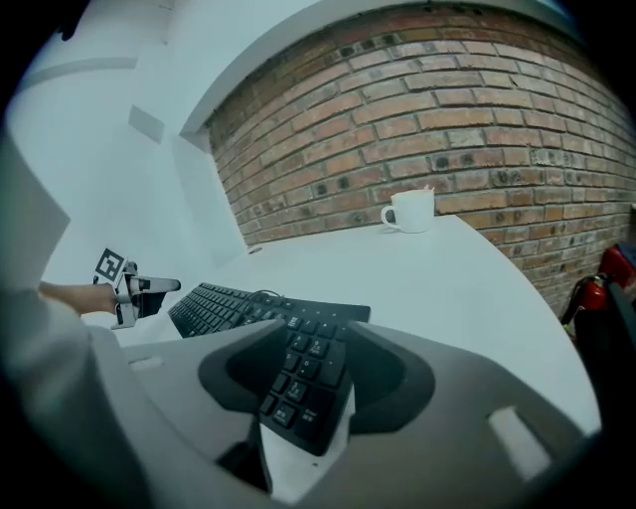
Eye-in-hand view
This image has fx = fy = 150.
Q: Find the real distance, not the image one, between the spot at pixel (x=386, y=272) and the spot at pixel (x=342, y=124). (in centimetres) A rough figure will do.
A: 43 centimetres.
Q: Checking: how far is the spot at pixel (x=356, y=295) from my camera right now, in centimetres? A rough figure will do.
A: 20 centimetres.
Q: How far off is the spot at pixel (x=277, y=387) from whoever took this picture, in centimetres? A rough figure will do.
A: 9 centimetres.
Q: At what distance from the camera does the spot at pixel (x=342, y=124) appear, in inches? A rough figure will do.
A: 14 inches.
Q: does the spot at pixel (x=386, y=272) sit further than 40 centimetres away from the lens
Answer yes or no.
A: No.
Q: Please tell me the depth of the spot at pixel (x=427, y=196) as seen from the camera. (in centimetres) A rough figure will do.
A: 27 centimetres.
